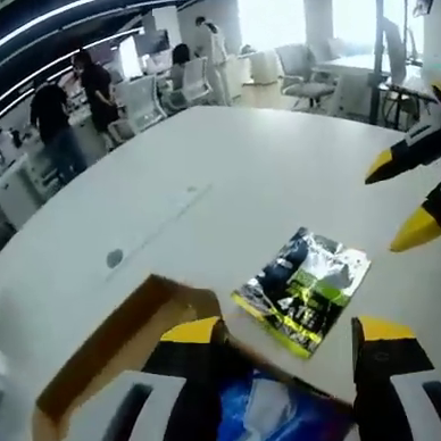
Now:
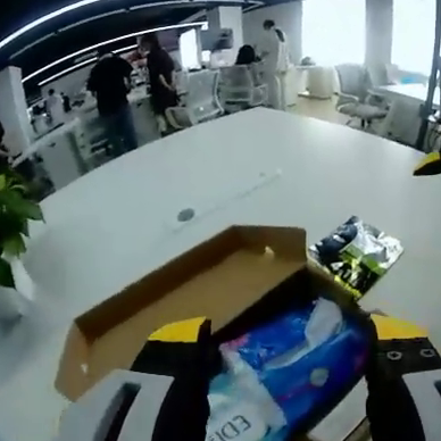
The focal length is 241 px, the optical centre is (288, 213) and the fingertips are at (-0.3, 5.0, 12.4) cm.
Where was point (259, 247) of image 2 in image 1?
[182, 300]
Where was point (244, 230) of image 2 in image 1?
[163, 280]
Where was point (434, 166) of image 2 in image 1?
[387, 169]
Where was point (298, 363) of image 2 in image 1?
out of view
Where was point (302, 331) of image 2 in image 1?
[242, 421]
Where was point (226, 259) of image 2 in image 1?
[155, 316]
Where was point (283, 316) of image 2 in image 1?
[225, 389]
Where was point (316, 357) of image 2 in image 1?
out of view
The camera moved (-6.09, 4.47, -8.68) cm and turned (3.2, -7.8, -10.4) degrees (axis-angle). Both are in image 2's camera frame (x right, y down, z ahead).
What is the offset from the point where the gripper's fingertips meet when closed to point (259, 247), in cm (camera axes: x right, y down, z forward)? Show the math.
In image 1: (182, 300)
Lens distortion: too large to triangulate
Depth by eye ≈ 33.2 cm
Right of the camera = (x - centre x) · depth / focal length = (259 - 288) · 33.2 / 241 = -4.0 cm
Down from the camera = (y - centre y) · depth / focal length = (247 - 213) · 33.2 / 241 = 4.7 cm
Offset = (right, down, depth) - fingertips = (-4.0, 4.7, 33.2) - (-0.3, 5.0, 12.4) = (-3.7, -0.3, 20.8) cm
Between the fingers? no
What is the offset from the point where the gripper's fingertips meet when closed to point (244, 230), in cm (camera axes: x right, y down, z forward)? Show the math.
In image 1: (163, 280)
Lens distortion: too large to triangulate
Depth by eye ≈ 34.8 cm
Right of the camera = (x - centre x) · depth / focal length = (244 - 288) · 34.8 / 241 = -6.4 cm
Down from the camera = (y - centre y) · depth / focal length = (230 - 213) · 34.8 / 241 = 2.5 cm
Offset = (right, down, depth) - fingertips = (-6.4, 2.5, 34.8) - (-0.3, 5.0, 12.4) = (-6.1, -2.5, 22.4) cm
Between the fingers? no
